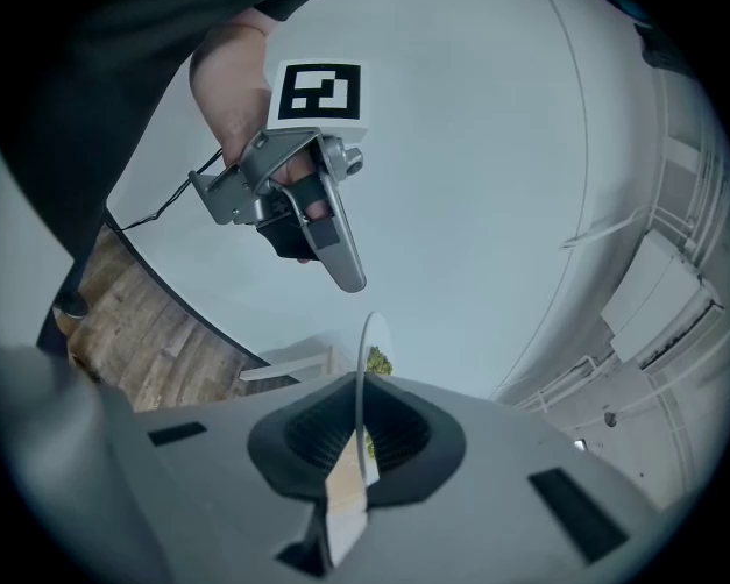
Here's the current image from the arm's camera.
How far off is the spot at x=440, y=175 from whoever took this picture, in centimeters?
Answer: The depth is 49.5 cm.
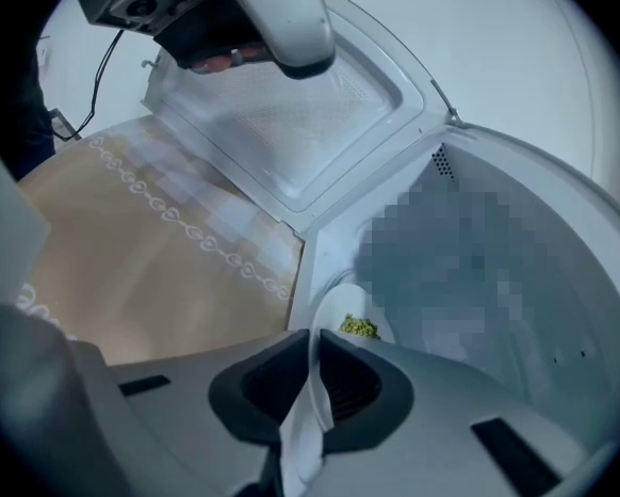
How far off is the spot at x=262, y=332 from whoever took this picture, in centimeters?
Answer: The depth is 14.4 cm.
